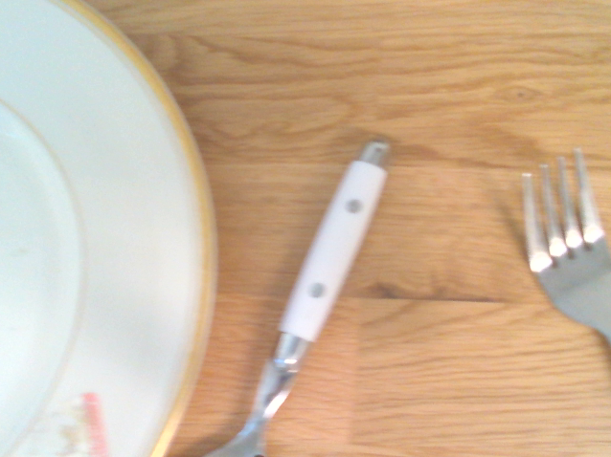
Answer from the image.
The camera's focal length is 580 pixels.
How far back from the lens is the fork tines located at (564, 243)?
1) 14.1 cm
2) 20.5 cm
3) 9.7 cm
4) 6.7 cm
2
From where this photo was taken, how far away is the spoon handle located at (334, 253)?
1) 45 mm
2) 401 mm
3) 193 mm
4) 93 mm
3
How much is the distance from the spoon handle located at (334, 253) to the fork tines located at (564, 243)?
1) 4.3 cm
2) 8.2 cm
2
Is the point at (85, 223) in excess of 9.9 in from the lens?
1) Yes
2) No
2
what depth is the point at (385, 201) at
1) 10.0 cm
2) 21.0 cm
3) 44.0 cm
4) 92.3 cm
2
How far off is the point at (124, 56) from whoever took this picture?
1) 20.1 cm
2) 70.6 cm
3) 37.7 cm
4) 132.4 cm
1
